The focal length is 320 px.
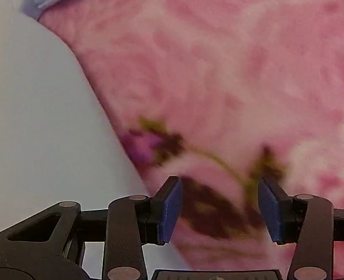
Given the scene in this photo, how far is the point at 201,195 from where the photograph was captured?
0.606 feet

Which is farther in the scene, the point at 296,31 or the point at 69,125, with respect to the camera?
the point at 69,125

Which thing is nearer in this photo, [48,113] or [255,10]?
[255,10]

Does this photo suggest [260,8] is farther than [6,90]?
No

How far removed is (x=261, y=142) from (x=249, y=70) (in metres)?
0.046

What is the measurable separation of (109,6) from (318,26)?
0.541ft

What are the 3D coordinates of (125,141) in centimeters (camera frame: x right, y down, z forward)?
(-3.1, 0.1, 21.1)

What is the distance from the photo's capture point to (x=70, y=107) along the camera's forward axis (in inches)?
9.15

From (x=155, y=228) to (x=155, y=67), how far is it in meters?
0.138

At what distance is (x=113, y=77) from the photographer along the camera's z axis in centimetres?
22.4

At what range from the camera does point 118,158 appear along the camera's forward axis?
208 millimetres

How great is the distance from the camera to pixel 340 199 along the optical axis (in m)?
0.152

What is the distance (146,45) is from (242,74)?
0.245ft

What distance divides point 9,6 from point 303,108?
12.99 inches

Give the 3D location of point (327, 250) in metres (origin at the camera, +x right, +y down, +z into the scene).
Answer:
(0.035, 0.027, 0.064)

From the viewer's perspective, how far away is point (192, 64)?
0.201m

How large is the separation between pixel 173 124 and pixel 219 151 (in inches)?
1.35

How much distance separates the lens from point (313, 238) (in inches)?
2.74

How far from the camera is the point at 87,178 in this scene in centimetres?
21.5

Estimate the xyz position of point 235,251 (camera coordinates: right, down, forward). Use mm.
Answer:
(34, 65, 172)

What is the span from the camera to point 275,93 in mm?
177

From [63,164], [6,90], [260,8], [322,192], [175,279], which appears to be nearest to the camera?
[175,279]

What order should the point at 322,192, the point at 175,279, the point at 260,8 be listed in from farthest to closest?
the point at 260,8
the point at 322,192
the point at 175,279
